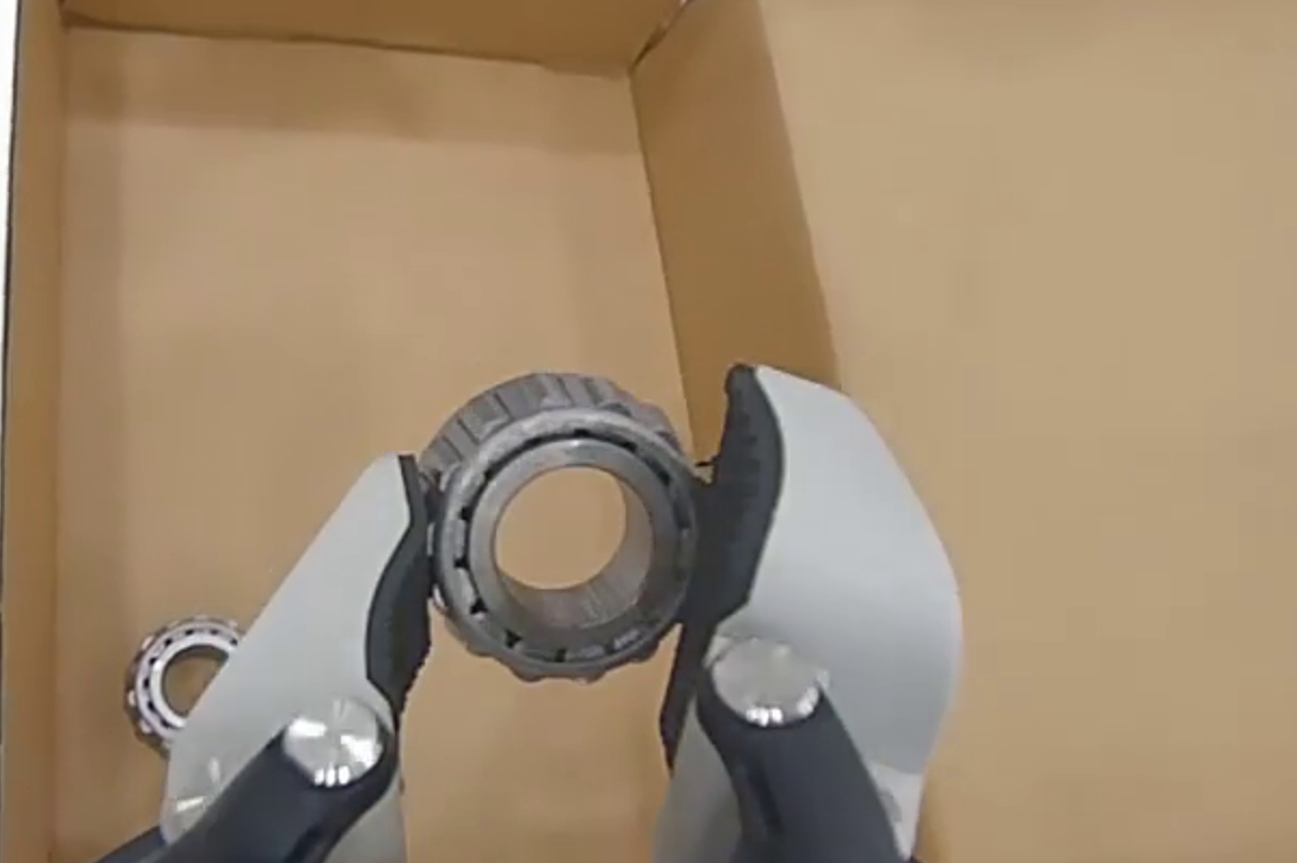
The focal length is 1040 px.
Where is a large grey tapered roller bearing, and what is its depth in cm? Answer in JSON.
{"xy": [534, 428], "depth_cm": 12.3}
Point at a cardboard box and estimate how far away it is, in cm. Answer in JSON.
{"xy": [1224, 173], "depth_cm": 30.7}
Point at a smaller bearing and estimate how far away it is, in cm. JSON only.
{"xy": [197, 633], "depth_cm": 27.1}
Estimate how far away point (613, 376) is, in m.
0.342
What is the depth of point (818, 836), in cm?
7.4
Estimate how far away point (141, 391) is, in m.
0.299
